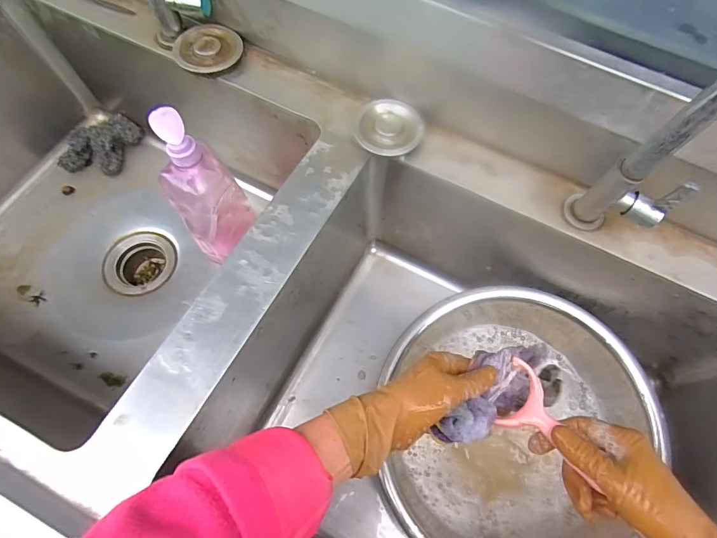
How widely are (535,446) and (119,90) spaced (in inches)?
34.12

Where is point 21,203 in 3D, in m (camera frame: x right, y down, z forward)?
(-0.557, -0.108, 0.760)

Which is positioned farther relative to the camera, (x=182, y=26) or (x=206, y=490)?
(x=182, y=26)

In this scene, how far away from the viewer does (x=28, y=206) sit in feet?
2.494

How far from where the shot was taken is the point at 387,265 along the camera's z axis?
2.300 ft

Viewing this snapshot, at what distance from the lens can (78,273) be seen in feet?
2.511

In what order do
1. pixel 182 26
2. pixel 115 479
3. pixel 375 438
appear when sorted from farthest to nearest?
pixel 182 26
pixel 115 479
pixel 375 438

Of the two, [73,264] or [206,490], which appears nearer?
[206,490]

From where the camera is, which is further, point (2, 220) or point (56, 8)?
point (2, 220)

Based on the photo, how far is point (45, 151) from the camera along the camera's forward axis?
78.3 cm

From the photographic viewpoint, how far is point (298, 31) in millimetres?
523

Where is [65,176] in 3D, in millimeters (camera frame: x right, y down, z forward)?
(-501, -159, 781)

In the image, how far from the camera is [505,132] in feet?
1.668

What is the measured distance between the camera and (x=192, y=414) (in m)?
0.389

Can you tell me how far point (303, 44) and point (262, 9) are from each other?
0.187 ft

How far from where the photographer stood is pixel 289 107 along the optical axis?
0.549 metres

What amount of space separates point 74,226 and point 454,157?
653mm

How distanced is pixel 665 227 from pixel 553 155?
0.151 meters

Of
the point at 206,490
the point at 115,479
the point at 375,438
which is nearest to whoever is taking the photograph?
the point at 206,490

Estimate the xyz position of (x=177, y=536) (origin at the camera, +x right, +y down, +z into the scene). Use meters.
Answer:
(-0.096, 0.143, 0.238)

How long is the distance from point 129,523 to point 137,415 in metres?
0.166

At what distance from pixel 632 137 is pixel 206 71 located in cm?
49.6

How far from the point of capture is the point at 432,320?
557mm
